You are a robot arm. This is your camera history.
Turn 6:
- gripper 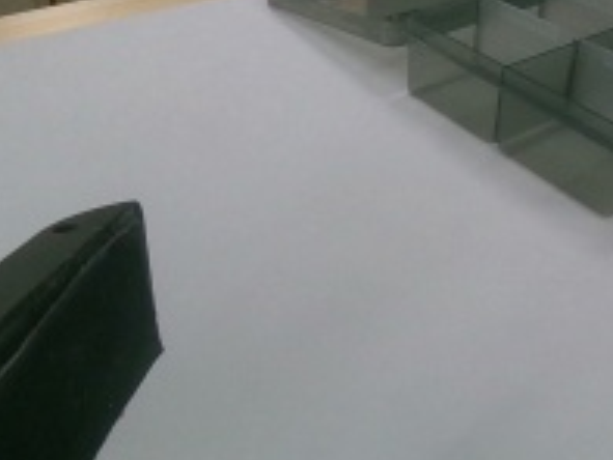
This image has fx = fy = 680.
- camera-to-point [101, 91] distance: 34.3 centimetres
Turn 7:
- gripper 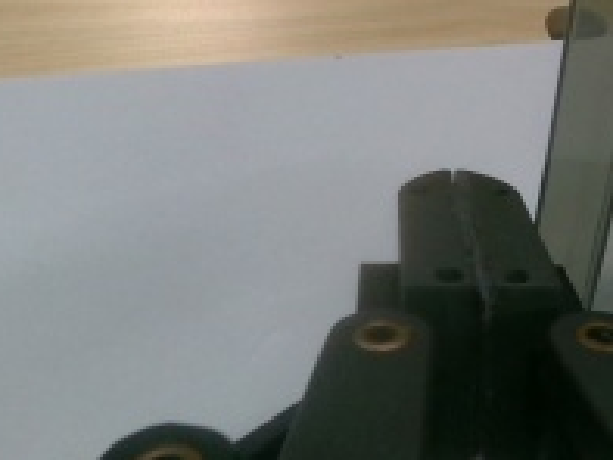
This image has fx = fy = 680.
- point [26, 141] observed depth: 18.8 centimetres
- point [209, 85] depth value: 21.4 centimetres
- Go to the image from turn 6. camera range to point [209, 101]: 33.3 centimetres
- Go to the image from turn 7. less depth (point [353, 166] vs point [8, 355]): point [8, 355]
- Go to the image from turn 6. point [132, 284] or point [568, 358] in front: point [132, 284]
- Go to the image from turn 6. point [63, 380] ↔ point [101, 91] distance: 29.0 centimetres
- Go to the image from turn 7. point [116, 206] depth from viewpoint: 18.3 centimetres
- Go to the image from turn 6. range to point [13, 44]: 38.5 centimetres
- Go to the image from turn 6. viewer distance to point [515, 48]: 31.6 centimetres
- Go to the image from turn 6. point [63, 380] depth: 7.6 centimetres
